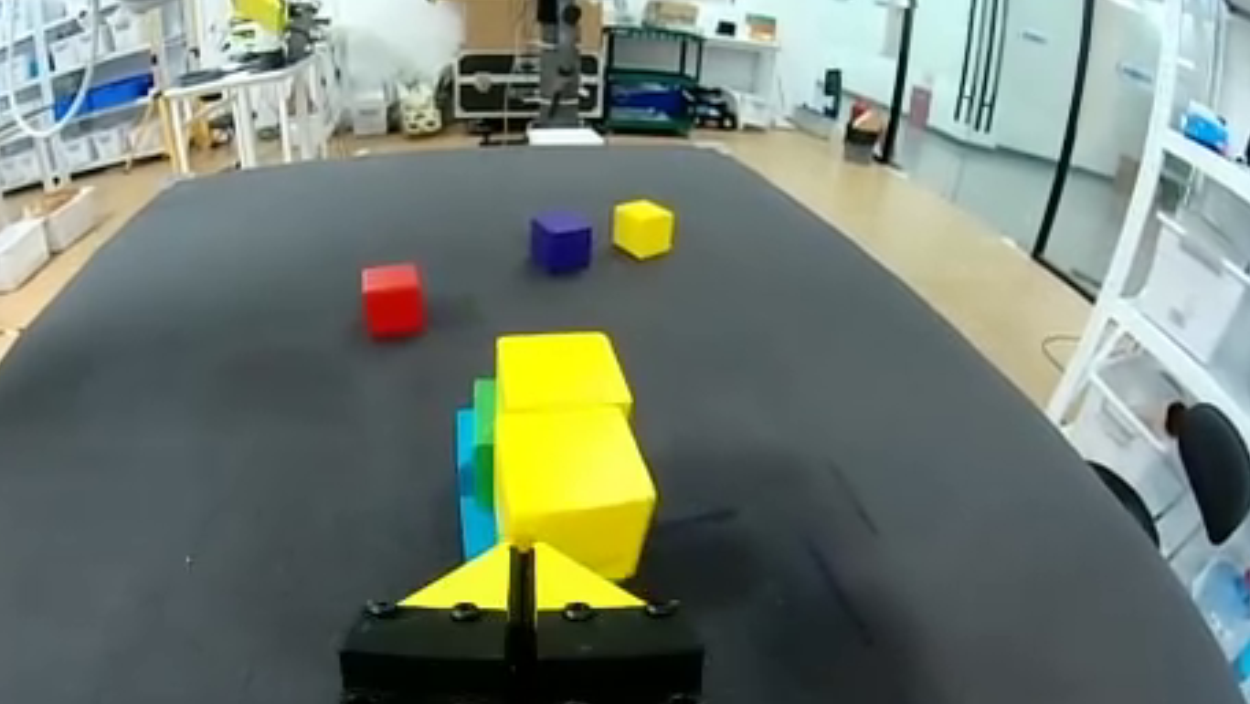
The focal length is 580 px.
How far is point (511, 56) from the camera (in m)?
3.375
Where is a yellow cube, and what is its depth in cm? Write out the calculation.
Location: (571, 475)
Opposite edges: (497, 493), (653, 493)
Size in pixels = 653 - 497 = 156 px
Physical size ≈ 3.1 cm
Distance from the camera = focal length · physical size / size in pixels = 580 · 3.1 / 156 = 11.5 cm
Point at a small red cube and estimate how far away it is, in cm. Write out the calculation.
Location: (390, 288)
Opposite edges: (389, 268), (398, 335)
Size in pixels = √((398 - 389)² + (335 - 268)²) = 68 px
Physical size ≈ 3.8 cm
Distance from the camera = focal length · physical size / size in pixels = 580 · 3.8 / 68 = 32.4 cm
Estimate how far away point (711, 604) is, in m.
0.180
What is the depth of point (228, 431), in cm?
24.3
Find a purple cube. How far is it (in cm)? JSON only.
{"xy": [560, 234], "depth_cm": 36.6}
